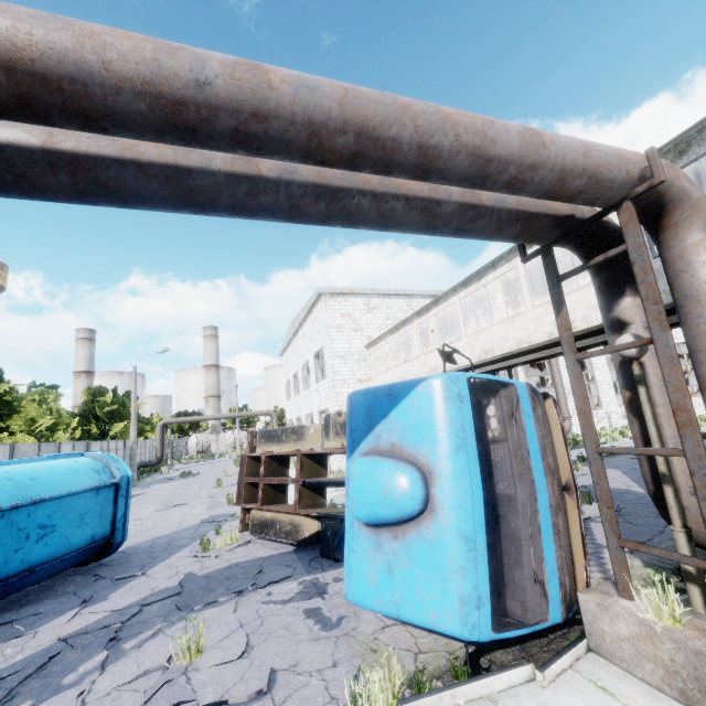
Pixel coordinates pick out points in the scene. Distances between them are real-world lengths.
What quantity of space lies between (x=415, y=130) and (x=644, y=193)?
8.67 feet

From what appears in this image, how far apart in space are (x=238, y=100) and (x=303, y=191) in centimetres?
103

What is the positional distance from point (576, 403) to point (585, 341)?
8.07 m

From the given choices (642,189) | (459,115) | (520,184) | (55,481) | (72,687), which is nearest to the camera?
(459,115)

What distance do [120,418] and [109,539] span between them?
40193mm

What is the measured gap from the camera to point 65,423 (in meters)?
29.7

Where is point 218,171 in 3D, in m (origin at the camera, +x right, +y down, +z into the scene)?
(-1.14, -1.55, 3.01)

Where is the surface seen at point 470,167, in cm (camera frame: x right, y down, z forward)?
(101, -160, 303)

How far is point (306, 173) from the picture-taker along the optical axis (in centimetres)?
327

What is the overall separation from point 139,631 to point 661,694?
21.9 ft

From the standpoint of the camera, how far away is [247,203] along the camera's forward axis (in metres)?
3.20

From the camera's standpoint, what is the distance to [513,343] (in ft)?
36.6

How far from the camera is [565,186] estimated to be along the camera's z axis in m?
3.44

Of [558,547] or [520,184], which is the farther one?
[558,547]

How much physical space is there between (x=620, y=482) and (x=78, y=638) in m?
14.2

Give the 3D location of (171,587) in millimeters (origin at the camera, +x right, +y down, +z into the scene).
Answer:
(-3564, 4604, 6934)

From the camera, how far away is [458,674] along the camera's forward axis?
3.76 metres

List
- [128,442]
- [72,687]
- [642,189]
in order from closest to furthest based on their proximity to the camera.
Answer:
[642,189]
[72,687]
[128,442]

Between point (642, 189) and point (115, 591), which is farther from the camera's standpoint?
point (115, 591)

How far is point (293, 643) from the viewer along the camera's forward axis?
4.73m

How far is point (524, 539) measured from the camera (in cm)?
426

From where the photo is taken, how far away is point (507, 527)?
4.48 m

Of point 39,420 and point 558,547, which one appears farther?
point 39,420
